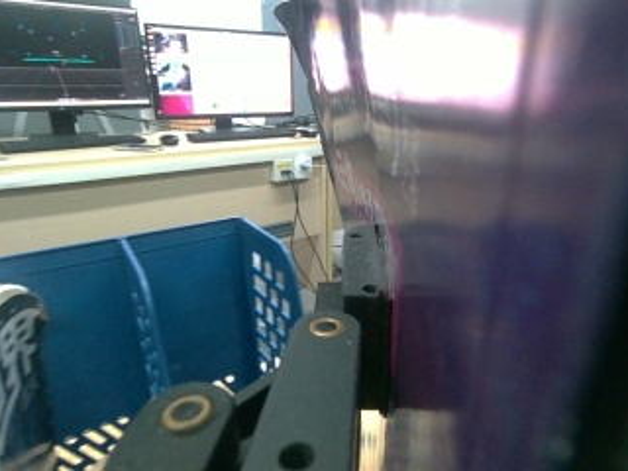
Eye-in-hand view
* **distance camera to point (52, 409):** 292 mm
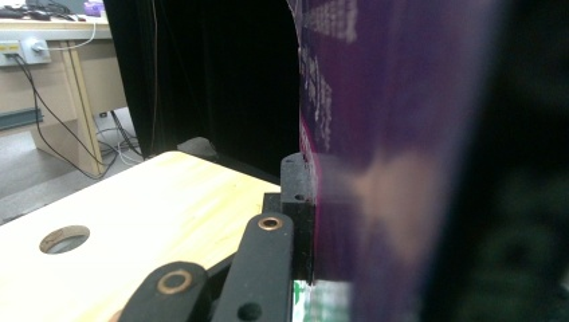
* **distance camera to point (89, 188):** 440 mm
